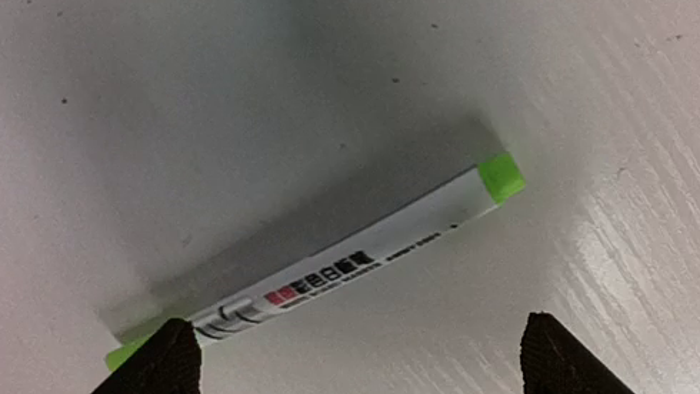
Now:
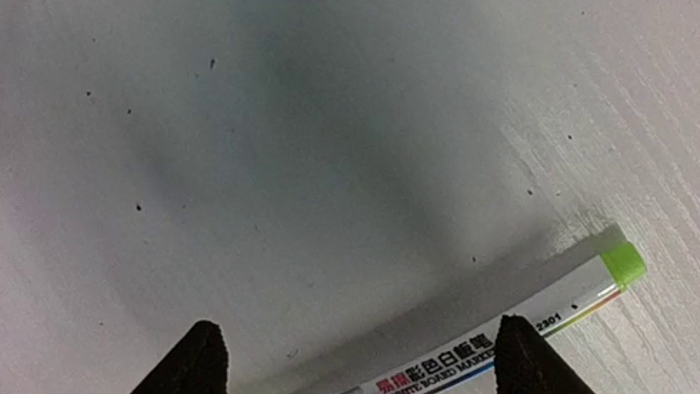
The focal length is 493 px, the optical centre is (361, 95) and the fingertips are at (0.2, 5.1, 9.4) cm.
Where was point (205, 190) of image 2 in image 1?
[116, 81]
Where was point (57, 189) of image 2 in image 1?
[2, 89]
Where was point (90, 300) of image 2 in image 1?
[27, 194]
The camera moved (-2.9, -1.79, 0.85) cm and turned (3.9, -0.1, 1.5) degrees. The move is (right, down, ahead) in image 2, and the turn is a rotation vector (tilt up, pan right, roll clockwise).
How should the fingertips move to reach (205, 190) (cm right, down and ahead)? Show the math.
Match in image 1: (116, 81)
Lens distortion: too large to triangulate
Depth ~ 11.9 cm
Right of the camera ~ -4.0 cm
Down from the camera ~ 2.4 cm
From the fingertips = (right, down, depth) - fingertips = (-4.0, 2.4, 11.9) - (0.2, 5.1, 9.4) = (-4.2, -2.7, 2.5) cm
Would the fingertips close on that exact spot? no
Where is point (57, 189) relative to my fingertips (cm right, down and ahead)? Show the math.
Match in image 1: (2, 89)
Lens distortion: too large to triangulate
Depth ~ 13.0 cm
Right of the camera ~ -9.3 cm
Down from the camera ~ 2.9 cm
From the fingertips = (right, down, depth) - fingertips = (-9.3, 2.9, 13.0) - (0.2, 5.1, 9.4) = (-9.5, -2.2, 3.6) cm
Would the fingertips close on that exact spot? no
